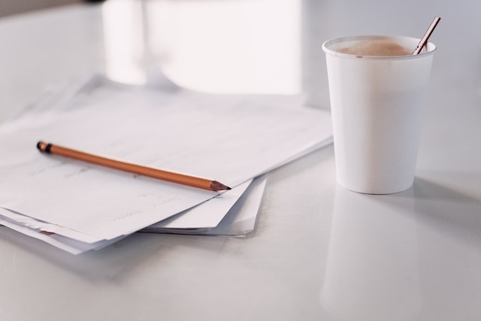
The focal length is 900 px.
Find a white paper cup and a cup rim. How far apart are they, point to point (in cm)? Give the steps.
White paper cup: pixel (376, 113), depth ≈ 65.9 cm
Cup rim: pixel (397, 37), depth ≈ 69.7 cm
Gap in the image plane ≈ 6.4 cm
Depth gap = 69.7 − 65.9 = 3.8 cm
Distance = √(gap in the image plane² + depth gap²) = √(6.4² + 3.8²) = 7.4 cm
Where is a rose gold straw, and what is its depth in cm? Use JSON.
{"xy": [426, 36], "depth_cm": 65.5}
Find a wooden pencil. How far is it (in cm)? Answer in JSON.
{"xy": [133, 167], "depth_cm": 73.1}
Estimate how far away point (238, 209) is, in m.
0.67
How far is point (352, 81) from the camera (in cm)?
65.8
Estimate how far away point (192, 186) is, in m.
0.69
